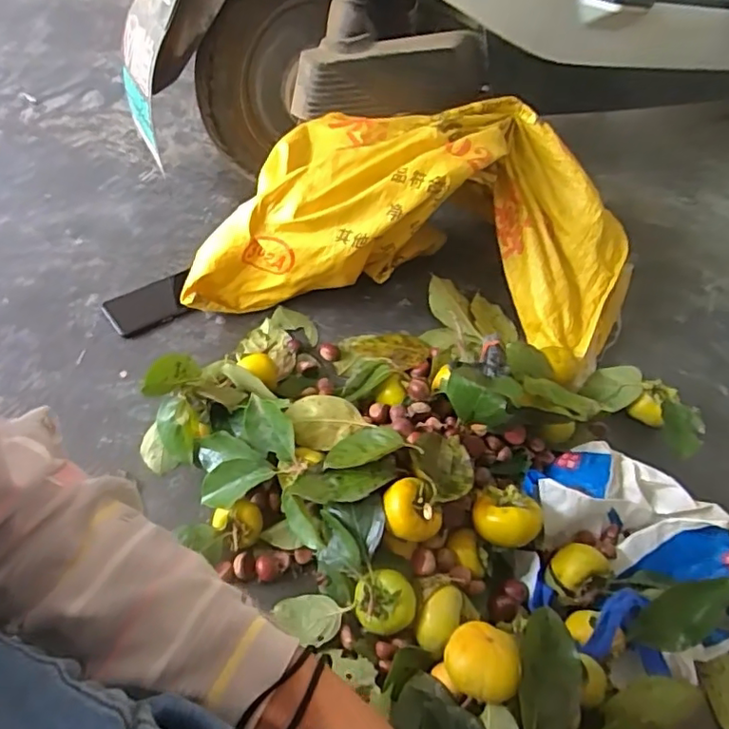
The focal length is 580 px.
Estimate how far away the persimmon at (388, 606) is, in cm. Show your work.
Edges: (384, 568), (384, 637)
True span ~ 7.1 cm
Apparent span = 637 - 568 = 69 px
Distance from the camera = focal length * true span / apparent span = 580 * 7.1 / 69 = 59.7 cm
